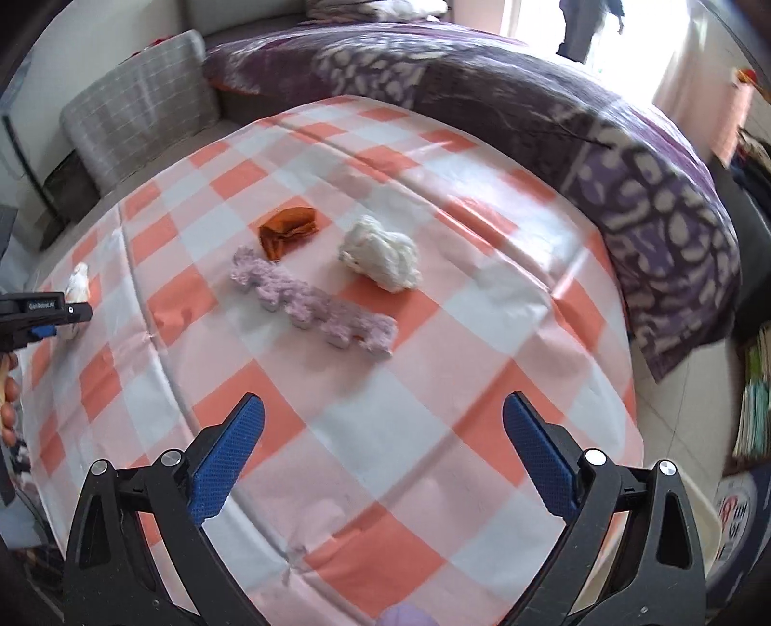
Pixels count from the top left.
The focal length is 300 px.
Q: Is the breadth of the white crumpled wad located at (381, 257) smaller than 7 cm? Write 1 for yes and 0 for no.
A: 1
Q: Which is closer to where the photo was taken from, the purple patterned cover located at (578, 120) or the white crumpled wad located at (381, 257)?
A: white crumpled wad
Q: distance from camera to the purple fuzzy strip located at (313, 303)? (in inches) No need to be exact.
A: 7
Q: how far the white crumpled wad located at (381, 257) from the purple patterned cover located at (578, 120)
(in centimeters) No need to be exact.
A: 33
